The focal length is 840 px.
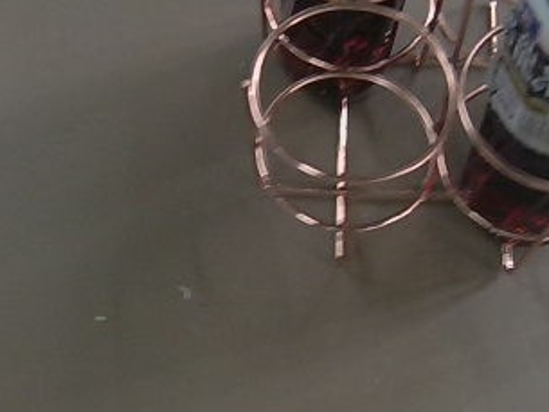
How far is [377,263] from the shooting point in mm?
444

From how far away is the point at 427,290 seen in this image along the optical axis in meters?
0.438

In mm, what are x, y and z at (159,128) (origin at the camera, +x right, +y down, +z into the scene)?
(-65, -43, 475)

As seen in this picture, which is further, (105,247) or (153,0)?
(153,0)

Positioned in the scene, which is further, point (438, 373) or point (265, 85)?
point (265, 85)

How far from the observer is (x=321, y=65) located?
17.24 inches

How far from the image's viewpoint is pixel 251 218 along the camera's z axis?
17.90 inches

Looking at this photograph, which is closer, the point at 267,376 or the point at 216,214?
the point at 267,376

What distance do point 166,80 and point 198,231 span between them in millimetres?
95

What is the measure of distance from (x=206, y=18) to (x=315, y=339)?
20.3 cm

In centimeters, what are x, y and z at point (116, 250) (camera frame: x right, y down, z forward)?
(-8.4, 2.4, 44.9)

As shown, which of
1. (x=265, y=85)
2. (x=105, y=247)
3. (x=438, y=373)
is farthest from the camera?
(x=265, y=85)

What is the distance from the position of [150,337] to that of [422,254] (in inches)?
5.88

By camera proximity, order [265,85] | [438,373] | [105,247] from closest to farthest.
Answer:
[438,373], [105,247], [265,85]

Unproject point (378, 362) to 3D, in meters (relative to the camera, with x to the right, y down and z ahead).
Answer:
(0.053, 0.080, 0.424)

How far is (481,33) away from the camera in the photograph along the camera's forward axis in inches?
19.62

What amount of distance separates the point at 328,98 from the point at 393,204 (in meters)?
0.074

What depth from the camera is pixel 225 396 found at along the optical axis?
419mm

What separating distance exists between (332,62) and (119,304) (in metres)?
0.168

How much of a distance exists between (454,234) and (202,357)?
14.9 cm

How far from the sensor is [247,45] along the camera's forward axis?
19.45 inches

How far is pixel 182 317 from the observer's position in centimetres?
43.5

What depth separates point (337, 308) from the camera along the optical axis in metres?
0.435
